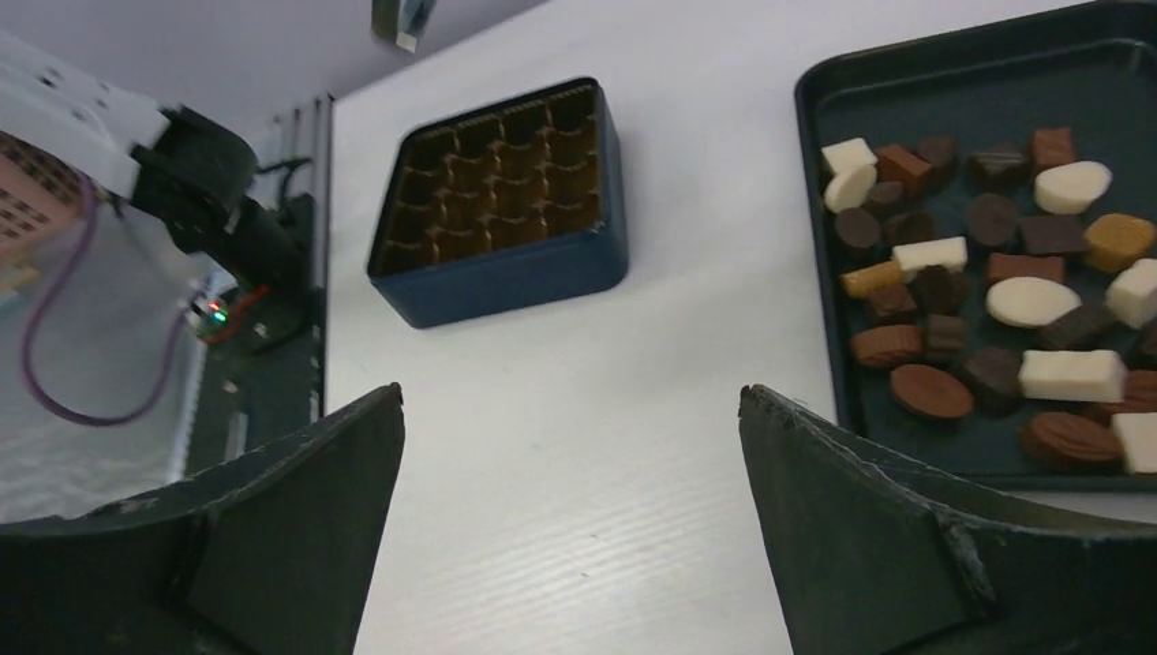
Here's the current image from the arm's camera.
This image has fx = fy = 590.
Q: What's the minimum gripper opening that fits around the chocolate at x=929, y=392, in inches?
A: About 1.0 in across.
